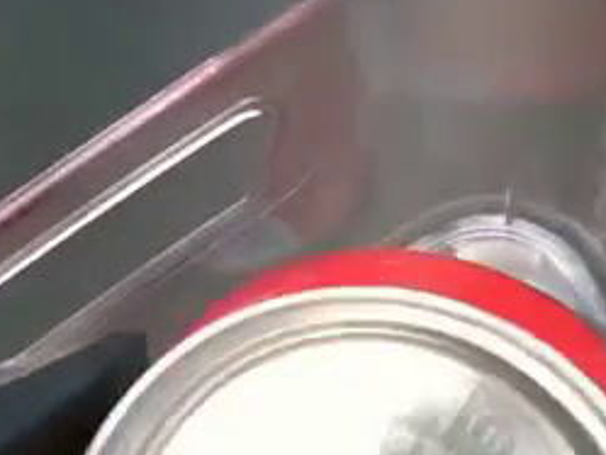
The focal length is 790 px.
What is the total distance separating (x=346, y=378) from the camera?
7.1 cm

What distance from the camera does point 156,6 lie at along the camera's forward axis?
0.751ft

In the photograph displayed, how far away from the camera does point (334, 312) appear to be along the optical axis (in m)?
0.07

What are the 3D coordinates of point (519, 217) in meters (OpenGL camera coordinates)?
(0.054, 0.002, -0.192)

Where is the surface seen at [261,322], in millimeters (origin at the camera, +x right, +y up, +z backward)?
(-4, -9, -73)

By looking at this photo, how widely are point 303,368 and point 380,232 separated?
129 millimetres

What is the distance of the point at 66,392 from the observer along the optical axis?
0.08m

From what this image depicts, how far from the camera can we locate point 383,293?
70mm

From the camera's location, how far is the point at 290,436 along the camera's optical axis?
71 millimetres

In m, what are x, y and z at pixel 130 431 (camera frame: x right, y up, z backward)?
(-0.016, -0.019, -0.073)

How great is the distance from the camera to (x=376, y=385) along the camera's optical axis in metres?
0.07

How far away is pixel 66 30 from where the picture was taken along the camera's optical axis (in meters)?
0.23

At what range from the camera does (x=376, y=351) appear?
70mm
